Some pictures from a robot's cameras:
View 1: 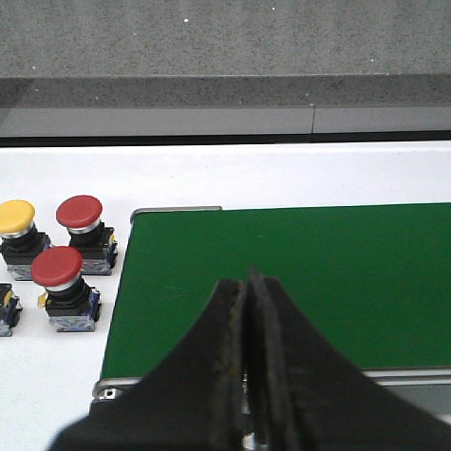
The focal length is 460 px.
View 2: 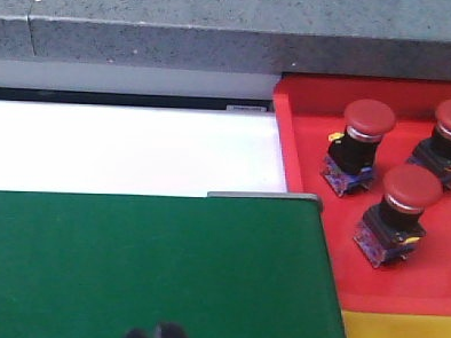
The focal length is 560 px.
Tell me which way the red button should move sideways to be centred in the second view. left
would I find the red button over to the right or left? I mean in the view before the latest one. left
